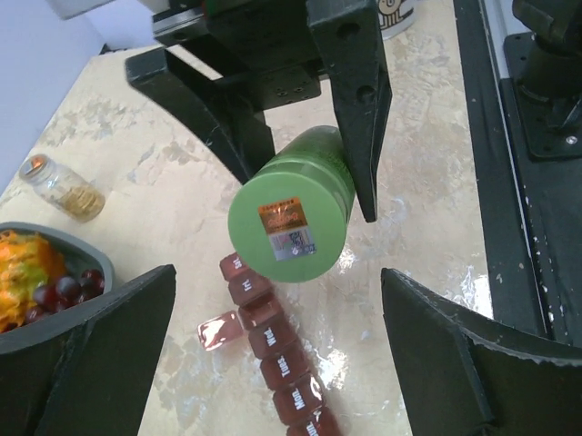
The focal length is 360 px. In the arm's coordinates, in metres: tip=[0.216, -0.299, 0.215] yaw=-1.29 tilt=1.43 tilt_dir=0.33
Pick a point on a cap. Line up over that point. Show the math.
Cap: pixel (289, 218)
Where the gripper would land: (280, 282)
Error right in the picture ~ 0.011 m
Error up in the picture ~ 0.019 m
Picture right, in the arm's axes = (cos(yaw), sin(yaw)) = (cos(-1.29), sin(-1.29)) = (0.277, -0.961)
Picture up, in the arm's axes = (-sin(yaw), cos(yaw)) = (0.961, 0.277)
Move = error right * picture right + error up * picture up = 0.011 * (0.277, -0.961) + 0.019 * (0.961, 0.277) = (0.021, -0.005) m
Goal = tip + move = (0.216, -0.299) + (0.021, -0.005) = (0.237, -0.304) m
Length of the move = sqrt(0.021**2 + (-0.005)**2) = 0.022 m
Lined up before moving (within 0.02 m)? 0.022 >= 0.02, so no
